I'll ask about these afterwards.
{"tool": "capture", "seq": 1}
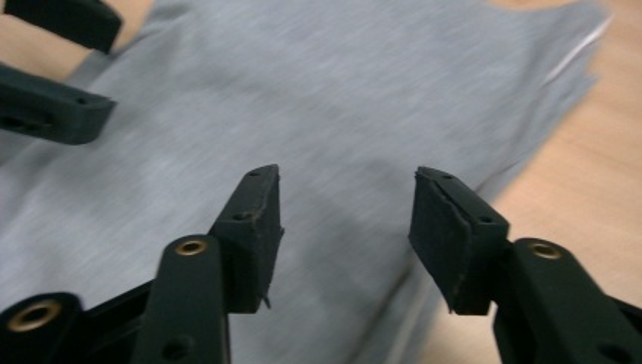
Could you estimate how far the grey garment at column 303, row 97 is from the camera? 16.2 centimeters
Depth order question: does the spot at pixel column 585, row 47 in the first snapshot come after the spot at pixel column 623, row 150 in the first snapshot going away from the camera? yep
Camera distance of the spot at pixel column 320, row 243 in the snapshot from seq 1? 13.1 centimeters
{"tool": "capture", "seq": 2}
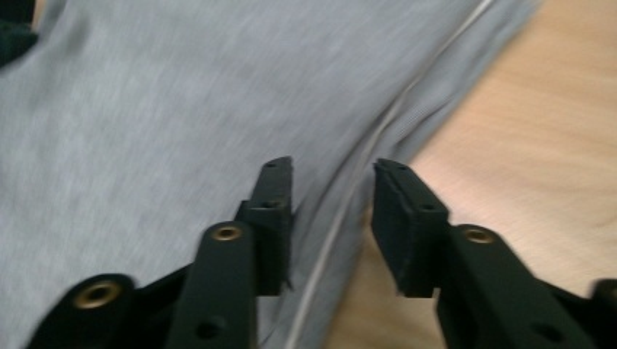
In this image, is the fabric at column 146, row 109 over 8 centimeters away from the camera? yep
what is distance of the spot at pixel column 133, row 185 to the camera 10.3 centimeters
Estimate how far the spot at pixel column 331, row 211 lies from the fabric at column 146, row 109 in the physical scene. 7.9 centimeters
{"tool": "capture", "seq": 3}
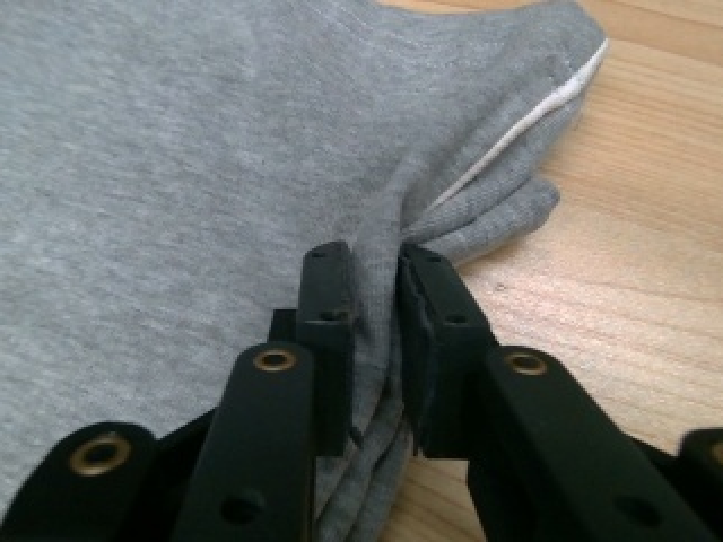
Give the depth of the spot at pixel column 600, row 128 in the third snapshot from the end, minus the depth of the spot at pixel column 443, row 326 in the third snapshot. 8.7 centimeters
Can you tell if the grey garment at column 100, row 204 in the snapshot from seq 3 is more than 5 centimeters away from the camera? yep
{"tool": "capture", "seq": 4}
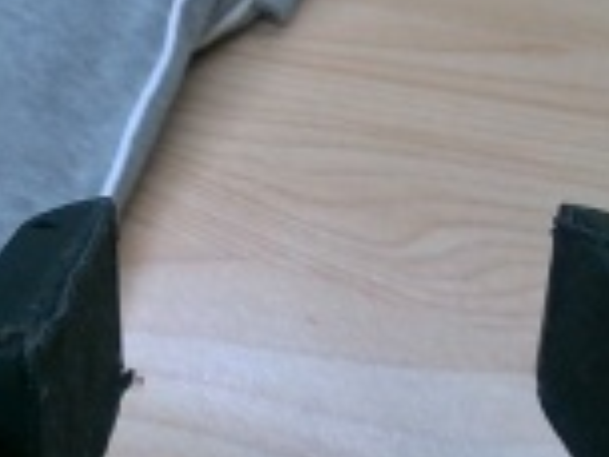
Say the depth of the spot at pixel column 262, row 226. 21.0 centimeters
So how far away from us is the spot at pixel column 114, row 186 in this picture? 20.0 centimeters
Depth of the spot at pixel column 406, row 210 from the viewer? 21.0 centimeters
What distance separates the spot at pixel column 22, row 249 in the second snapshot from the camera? 10.1 centimeters
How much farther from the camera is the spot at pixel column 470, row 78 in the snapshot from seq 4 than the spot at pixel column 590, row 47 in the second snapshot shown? 10.0 centimeters
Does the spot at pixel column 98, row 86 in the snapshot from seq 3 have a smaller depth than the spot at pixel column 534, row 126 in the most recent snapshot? yep
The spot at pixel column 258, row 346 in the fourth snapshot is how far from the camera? 19.0 centimeters
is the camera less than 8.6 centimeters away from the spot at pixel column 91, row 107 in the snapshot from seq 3 nope
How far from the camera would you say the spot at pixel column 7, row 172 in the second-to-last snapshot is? 11.2 centimeters
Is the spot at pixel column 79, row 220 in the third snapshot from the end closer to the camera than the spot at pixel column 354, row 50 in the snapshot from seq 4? yep
